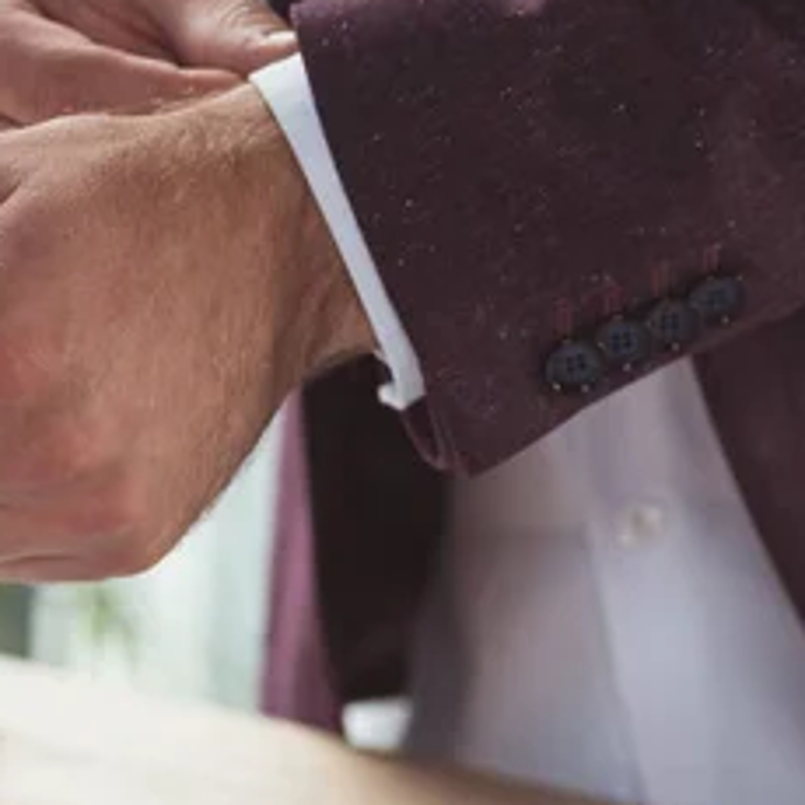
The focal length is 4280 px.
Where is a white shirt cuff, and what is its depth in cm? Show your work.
Position in the image: (341, 222)
Endpoints: (274, 64), (414, 400)
Apparent span = √((414 - 274)² + (400 - 64)²) = 364 px
Physical span ≈ 8.3 cm
Distance from the camera = focal length · physical span / apparent span = 4280 · 8.3 / 364 = 97.6 cm
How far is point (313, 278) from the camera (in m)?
0.981
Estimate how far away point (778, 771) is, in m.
1.238
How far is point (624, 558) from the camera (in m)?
1.251
